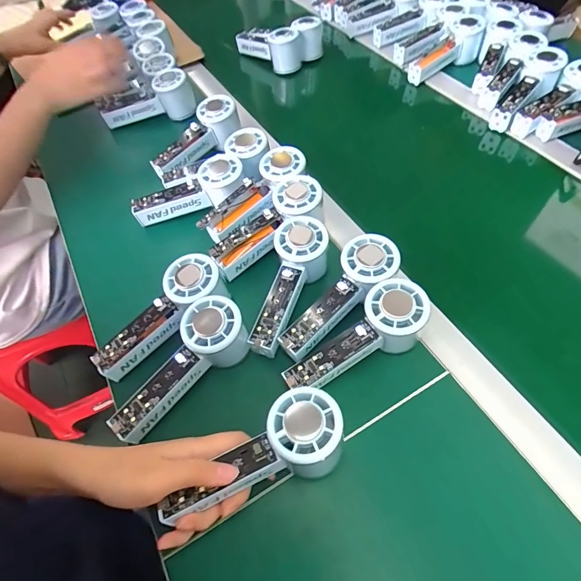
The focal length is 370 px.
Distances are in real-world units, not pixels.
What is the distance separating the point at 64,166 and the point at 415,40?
65.3 cm

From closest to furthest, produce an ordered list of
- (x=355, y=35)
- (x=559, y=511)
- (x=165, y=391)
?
(x=165, y=391) → (x=559, y=511) → (x=355, y=35)

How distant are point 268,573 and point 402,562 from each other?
23.1cm

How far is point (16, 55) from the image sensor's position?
634mm

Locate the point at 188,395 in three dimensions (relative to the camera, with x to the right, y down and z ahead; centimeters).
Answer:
(-10.1, 10.4, 36.8)

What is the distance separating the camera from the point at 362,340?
33.6 cm

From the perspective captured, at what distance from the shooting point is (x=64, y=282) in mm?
666

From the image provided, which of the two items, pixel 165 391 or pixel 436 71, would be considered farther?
pixel 436 71

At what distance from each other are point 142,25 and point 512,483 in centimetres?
104.0

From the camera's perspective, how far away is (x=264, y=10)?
1189 mm

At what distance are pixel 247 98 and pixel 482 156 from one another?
550mm

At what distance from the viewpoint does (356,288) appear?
37.4 centimetres

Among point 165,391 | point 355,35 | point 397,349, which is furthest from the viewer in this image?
point 355,35

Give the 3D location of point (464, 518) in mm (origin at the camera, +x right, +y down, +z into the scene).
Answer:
(295, 385, 626)

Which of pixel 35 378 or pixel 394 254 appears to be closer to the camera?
pixel 394 254

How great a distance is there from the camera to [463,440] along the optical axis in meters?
0.667

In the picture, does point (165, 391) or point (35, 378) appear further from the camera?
point (35, 378)

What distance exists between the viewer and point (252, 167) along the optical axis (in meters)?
0.486

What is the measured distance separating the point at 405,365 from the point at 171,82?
56.3 cm

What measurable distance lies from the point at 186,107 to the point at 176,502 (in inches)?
22.97

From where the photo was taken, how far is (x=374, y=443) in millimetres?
719

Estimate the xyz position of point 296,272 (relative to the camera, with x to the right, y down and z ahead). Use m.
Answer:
(0.006, -0.019, 0.395)

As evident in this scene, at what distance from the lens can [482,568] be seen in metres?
0.582
